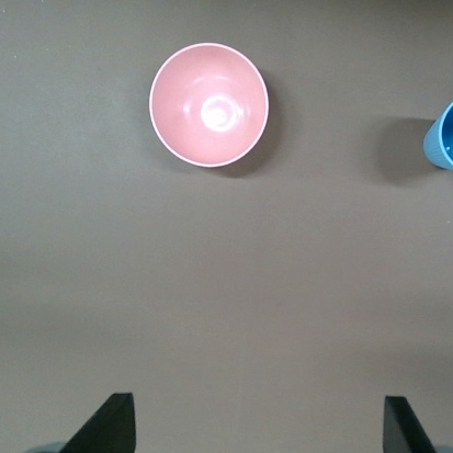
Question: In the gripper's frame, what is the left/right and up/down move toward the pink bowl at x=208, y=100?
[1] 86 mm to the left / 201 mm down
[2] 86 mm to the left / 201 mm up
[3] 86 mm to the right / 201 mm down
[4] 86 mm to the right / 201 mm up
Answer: [2]

